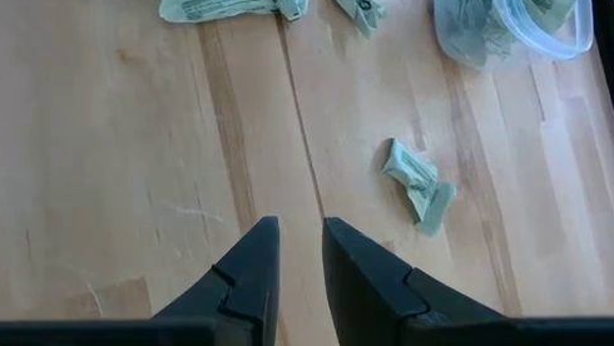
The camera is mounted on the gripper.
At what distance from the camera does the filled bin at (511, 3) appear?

Around 0.222 meters.

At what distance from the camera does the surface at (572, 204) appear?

Around 0.340 meters.

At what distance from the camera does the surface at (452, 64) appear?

Around 0.281 meters.

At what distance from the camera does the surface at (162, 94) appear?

Around 0.167 meters.

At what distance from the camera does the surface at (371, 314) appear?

Around 0.072 meters.

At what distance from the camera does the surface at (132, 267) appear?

Around 0.151 meters.

